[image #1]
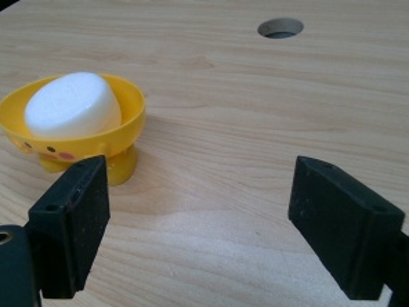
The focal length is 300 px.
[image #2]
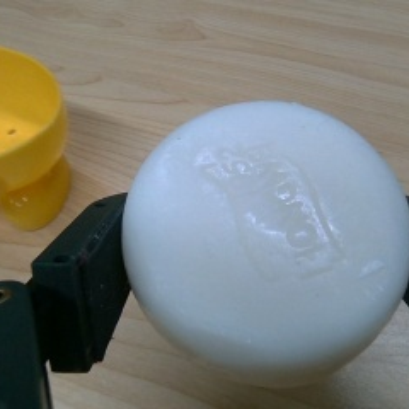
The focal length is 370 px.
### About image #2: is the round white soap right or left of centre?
right

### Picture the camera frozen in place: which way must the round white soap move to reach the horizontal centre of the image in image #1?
right

